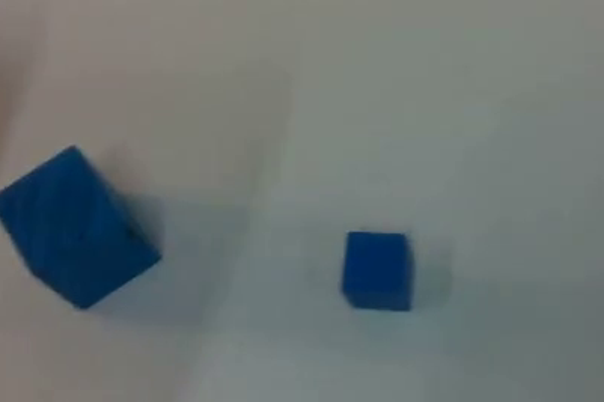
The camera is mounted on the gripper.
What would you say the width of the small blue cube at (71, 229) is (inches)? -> Best guess: 2.0in.
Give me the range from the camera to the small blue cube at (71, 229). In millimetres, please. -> Approximately 421mm.
